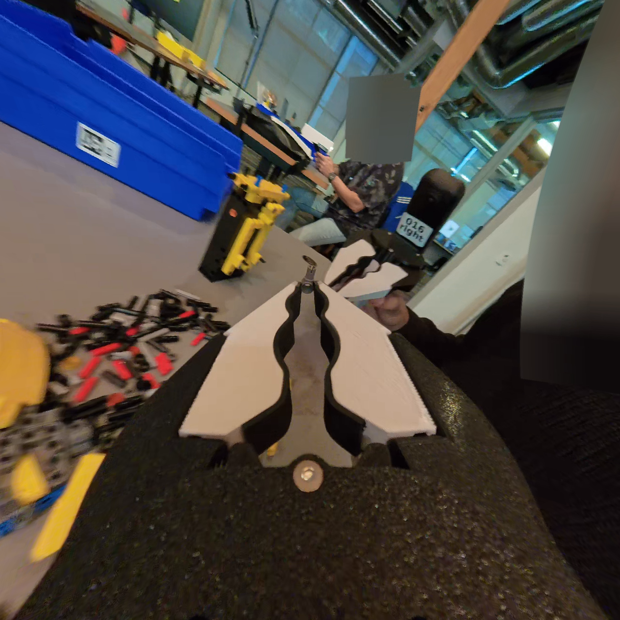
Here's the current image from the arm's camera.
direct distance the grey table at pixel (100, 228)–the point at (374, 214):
68.6 in.
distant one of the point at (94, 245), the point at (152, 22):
The point at (152, 22).
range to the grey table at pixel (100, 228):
10.5 in.
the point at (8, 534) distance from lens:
4.2 in.
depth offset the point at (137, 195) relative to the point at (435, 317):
-108.1 in.
